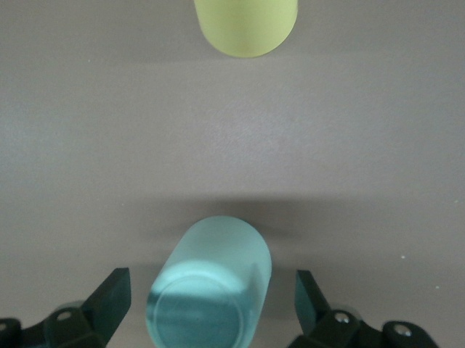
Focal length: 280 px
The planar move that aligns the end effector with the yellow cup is 1 inch right and 6 inches up.
